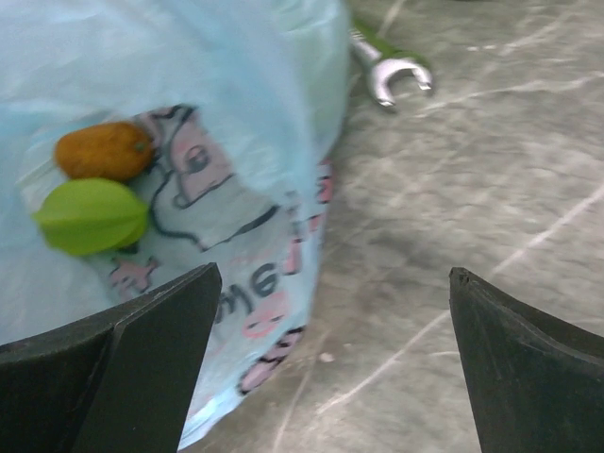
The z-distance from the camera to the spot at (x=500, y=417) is 92 mm.
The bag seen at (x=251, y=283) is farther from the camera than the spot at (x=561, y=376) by 218 mm.
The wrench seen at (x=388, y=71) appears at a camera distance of 284 mm.
